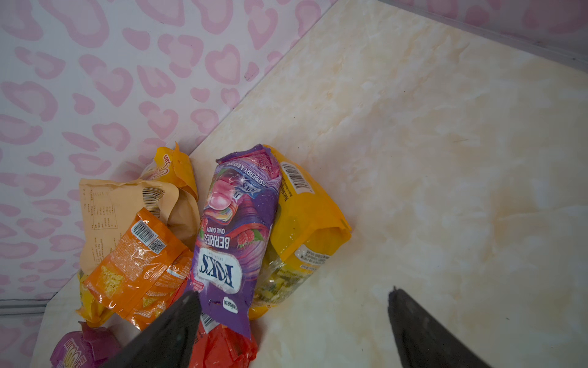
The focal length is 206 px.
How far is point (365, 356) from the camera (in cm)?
18.3
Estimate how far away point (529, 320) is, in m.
0.142
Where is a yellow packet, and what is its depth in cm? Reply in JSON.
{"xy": [305, 216], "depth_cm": 18.1}
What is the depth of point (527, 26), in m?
0.244
